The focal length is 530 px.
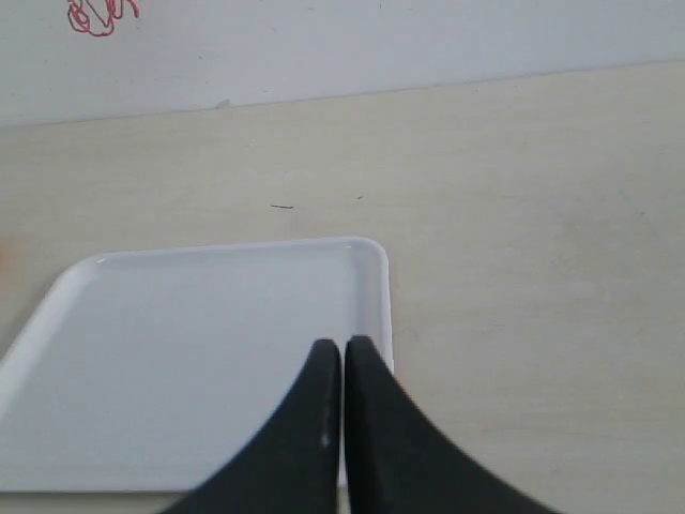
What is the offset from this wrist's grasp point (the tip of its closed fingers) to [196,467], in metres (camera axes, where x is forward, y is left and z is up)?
(0.170, 0.078, -0.095)

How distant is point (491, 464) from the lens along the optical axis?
0.885 feet

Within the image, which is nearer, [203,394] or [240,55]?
[203,394]

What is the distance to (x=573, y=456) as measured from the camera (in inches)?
10.54

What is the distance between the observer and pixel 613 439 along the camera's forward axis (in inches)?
10.71

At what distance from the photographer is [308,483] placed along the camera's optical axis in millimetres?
64

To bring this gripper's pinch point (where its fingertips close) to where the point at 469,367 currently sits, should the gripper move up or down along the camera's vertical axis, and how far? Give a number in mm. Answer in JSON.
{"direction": "down", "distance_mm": 48}

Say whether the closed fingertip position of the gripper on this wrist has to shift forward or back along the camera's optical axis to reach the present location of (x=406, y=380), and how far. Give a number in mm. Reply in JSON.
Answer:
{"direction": "forward", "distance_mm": 195}

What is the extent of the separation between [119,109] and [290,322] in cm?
46.9

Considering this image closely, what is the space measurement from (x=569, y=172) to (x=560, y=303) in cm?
16.4

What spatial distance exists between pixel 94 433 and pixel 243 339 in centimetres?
10.1

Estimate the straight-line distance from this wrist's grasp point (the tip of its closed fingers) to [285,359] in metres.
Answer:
0.227

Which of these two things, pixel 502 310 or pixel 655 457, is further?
pixel 502 310

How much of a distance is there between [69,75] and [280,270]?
450 millimetres

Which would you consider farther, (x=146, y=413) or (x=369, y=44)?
(x=369, y=44)

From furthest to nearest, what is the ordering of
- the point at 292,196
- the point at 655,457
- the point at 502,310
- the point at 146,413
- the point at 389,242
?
the point at 292,196, the point at 389,242, the point at 502,310, the point at 146,413, the point at 655,457

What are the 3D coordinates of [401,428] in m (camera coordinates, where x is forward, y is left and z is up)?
(0.080, -0.009, -0.029)

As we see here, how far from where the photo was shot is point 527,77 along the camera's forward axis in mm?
633

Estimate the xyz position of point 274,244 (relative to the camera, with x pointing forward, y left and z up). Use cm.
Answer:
(42.8, 5.4, -0.8)

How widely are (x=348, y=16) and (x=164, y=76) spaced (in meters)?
0.240

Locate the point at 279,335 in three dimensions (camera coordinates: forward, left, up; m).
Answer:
(0.356, 0.041, -0.068)

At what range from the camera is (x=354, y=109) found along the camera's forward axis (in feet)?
2.048

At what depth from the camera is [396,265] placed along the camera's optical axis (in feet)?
1.304

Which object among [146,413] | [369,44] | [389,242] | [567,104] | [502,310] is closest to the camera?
[146,413]

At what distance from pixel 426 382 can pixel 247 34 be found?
18.74 inches

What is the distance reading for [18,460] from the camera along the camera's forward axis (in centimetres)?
30.6

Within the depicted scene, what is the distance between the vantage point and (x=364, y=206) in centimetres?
46.4
